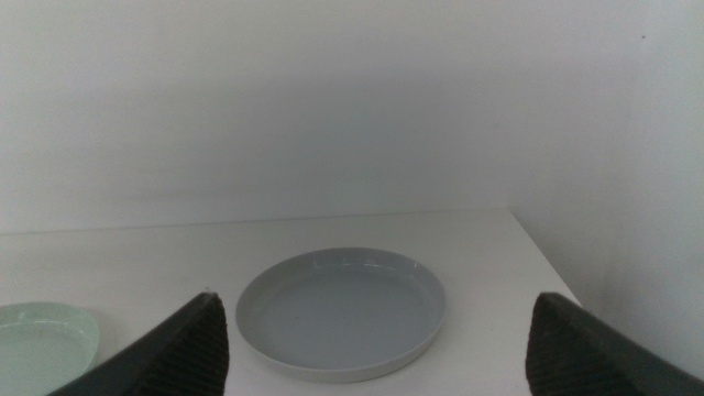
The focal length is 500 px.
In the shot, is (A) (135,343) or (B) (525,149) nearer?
(A) (135,343)

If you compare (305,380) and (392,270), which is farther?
(392,270)

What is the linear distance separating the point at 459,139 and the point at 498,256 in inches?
6.49

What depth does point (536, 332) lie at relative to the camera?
0.114 metres

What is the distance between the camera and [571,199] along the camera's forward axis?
670mm

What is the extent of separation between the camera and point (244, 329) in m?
0.425

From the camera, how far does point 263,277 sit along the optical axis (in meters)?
0.485

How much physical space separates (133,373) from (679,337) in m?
0.607

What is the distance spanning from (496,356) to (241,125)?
1.313 ft

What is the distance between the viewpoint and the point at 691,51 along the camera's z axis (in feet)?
1.655

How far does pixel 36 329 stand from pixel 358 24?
0.452m

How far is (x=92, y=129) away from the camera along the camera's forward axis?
620 mm

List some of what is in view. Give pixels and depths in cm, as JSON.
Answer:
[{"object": "grey bowl", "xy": [343, 312], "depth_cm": 45.7}]

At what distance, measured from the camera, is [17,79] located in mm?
594

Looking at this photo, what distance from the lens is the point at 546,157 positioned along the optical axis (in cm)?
64.6

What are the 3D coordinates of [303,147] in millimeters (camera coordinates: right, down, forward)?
(-63, -62, 633)

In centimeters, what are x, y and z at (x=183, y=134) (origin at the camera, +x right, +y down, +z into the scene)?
(-21.2, -7.8, 62.4)
